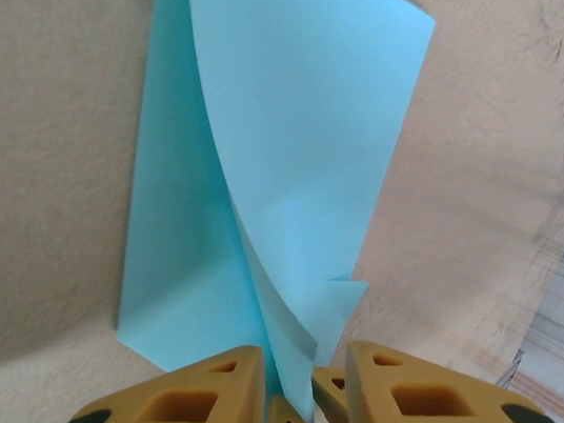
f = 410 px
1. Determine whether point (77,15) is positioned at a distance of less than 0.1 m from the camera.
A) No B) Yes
B
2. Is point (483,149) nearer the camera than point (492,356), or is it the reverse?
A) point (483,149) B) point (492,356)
A
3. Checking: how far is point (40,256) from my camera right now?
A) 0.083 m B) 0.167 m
A
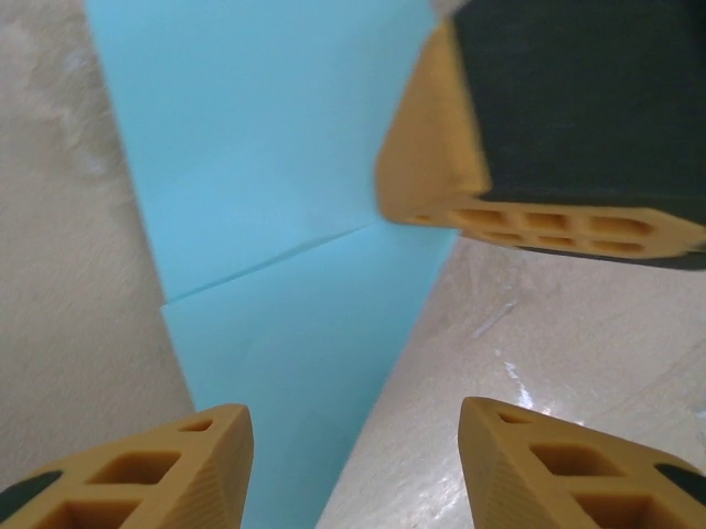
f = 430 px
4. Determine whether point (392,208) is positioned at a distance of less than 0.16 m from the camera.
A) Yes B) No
A
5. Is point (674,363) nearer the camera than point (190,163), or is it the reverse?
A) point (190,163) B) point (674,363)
A
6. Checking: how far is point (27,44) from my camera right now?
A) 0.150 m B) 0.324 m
A
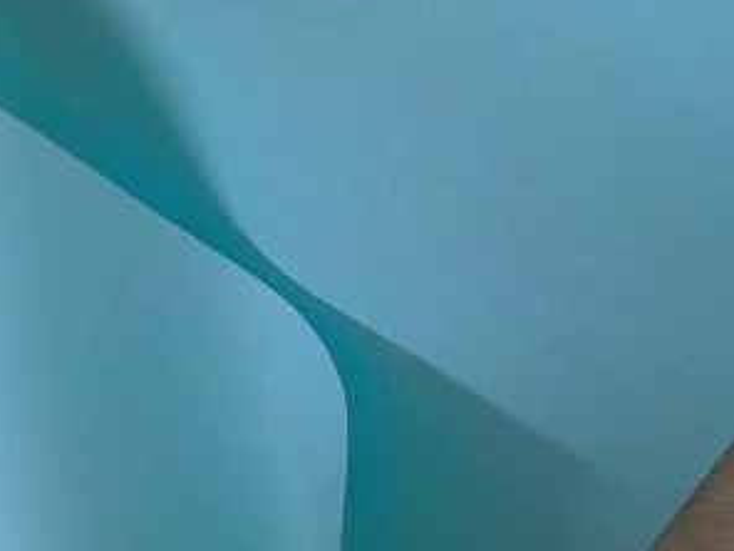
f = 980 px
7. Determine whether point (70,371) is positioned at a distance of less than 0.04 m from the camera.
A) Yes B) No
B
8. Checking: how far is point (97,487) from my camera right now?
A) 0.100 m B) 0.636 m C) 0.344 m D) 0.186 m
A
